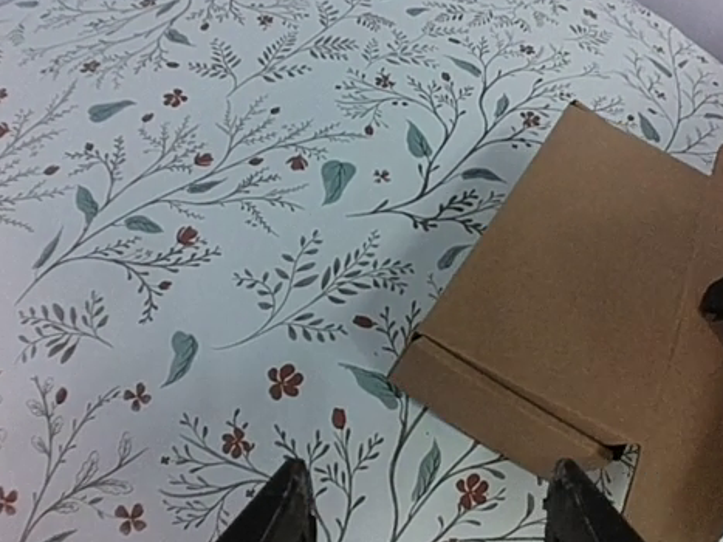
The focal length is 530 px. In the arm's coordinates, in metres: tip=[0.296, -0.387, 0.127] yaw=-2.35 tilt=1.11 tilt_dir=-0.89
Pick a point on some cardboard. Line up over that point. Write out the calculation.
Cardboard: at (565, 344)
Spot straight below the gripper: (362, 529)
Offset right in the picture ≈ 0.067 m
Offset up in the picture ≈ 0.065 m
Picture right, in the arm's axes = (cos(yaw), sin(yaw)) = (cos(-2.35), sin(-2.35)) = (-0.703, -0.711)
Picture up, in the arm's axes = (-sin(yaw), cos(yaw)) = (0.711, -0.703)
Move = offset right × picture right + offset up × picture up = 0.067 × (-0.703, -0.711) + 0.065 × (0.711, -0.703) = (-0.001, -0.093) m
Target = tip + move = (0.296, -0.387) + (-0.001, -0.093) = (0.295, -0.480) m
Length of the move = √((-0.001)² + (-0.093)²) = 0.093 m
Lined up before moving (within 0.02 m)? 0.093 ≥ 0.02, so no
